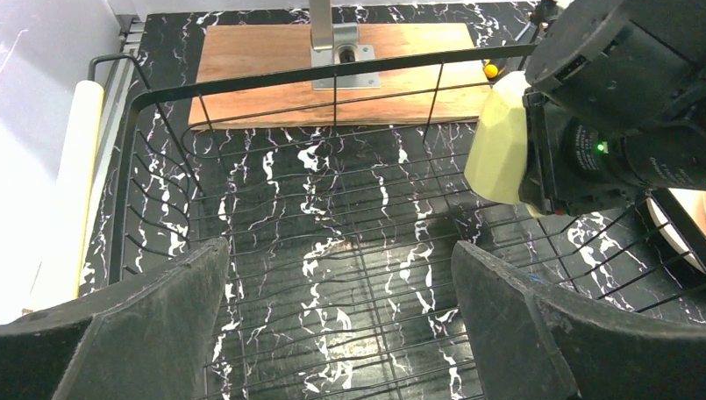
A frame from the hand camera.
Query: I'd like the distance from the camera to pixel [377, 39]. Answer in cm. Roughly is fine.
Result: Roughly 62 centimeters from the viewpoint.
Query: Which one's nearer, pixel [112, 349] or pixel [302, 166]?
Result: Pixel [112, 349], it seems.
Query: How distant is pixel [112, 349] from pixel [258, 255], in cm? Roughly is fine.
Result: It's about 36 centimeters.
Query: How far are pixel [302, 166] and pixel [67, 26] from each other, in cm? Roughly is fine.
Result: Roughly 39 centimeters.
Query: between pixel [67, 26] and pixel [258, 255] which is further from camera
Result: Pixel [67, 26] is the farther one.
